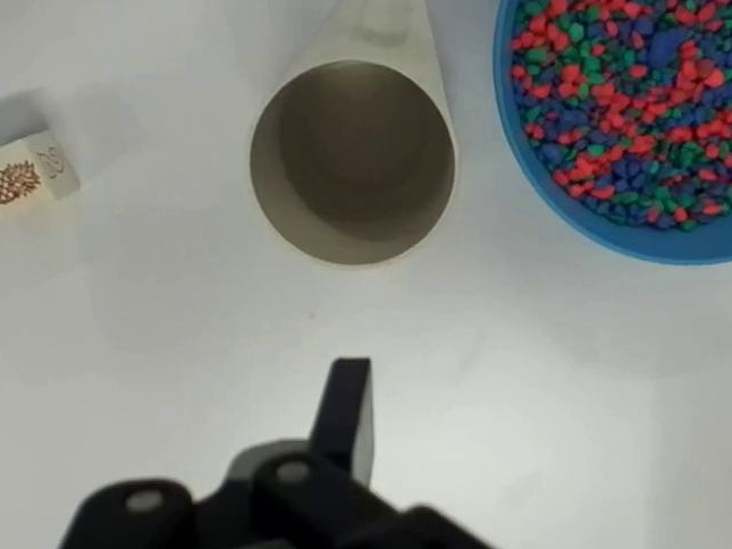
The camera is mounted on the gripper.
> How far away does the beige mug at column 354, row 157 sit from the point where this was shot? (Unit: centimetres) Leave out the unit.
40.1
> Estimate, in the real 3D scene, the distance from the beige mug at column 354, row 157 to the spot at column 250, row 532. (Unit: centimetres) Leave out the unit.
30.1
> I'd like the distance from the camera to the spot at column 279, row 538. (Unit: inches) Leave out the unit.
4.4
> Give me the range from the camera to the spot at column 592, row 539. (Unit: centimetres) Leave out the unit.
47.3
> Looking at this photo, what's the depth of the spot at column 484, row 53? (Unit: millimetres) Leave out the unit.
386
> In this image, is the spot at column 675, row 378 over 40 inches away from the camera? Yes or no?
no
